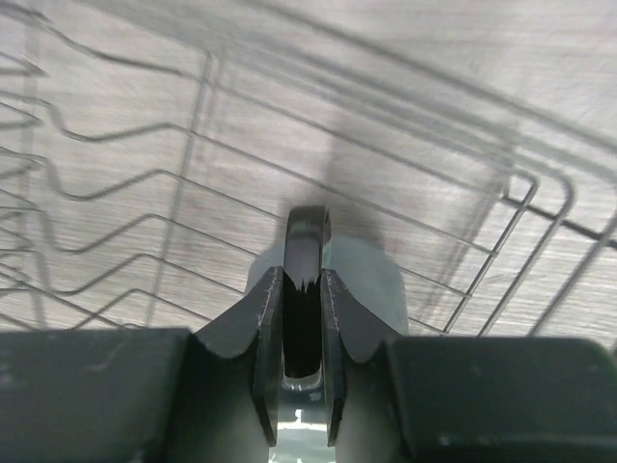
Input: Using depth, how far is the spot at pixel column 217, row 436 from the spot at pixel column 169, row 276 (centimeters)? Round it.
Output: 25
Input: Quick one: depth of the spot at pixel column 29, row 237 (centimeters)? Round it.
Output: 30
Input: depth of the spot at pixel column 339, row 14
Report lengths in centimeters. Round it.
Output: 21
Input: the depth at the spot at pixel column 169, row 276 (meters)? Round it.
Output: 0.29
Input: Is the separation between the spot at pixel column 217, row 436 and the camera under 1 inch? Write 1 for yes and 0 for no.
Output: 0
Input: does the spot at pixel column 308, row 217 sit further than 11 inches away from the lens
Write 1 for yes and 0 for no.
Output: 0
